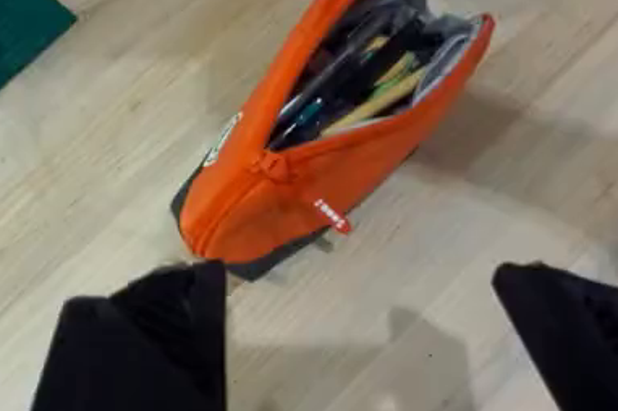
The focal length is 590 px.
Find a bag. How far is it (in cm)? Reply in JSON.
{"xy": [280, 182], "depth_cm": 31.0}
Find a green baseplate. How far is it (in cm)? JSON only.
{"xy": [25, 20], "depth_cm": 43.9}
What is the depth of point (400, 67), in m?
0.38
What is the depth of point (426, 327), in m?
0.37
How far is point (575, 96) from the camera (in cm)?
41.2
